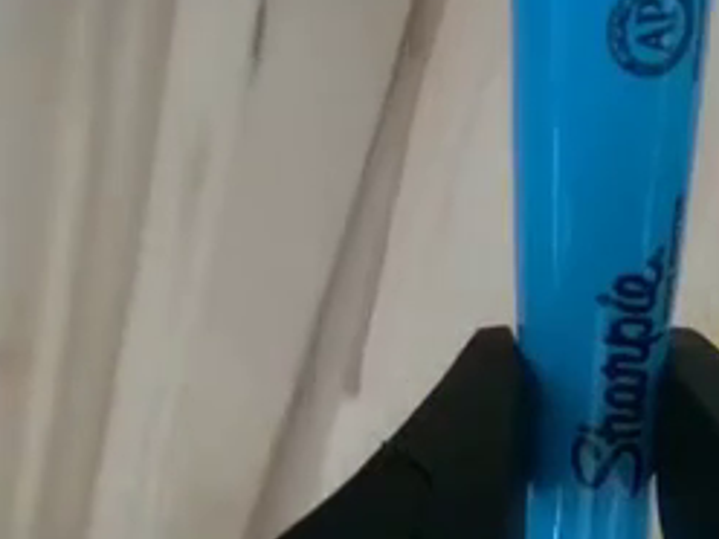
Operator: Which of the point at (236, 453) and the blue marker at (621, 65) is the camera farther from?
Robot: the point at (236, 453)
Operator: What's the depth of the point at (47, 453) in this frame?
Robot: about 315 mm
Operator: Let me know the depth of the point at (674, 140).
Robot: about 79 mm
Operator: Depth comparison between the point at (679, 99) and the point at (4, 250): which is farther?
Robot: the point at (4, 250)
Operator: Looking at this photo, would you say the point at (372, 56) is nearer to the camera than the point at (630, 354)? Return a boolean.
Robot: false
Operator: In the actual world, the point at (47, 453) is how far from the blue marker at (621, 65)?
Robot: about 277 mm
